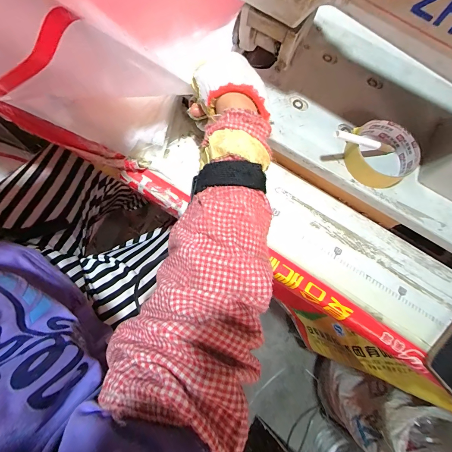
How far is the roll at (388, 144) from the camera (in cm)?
33.1
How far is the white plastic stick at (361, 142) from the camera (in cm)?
31.2
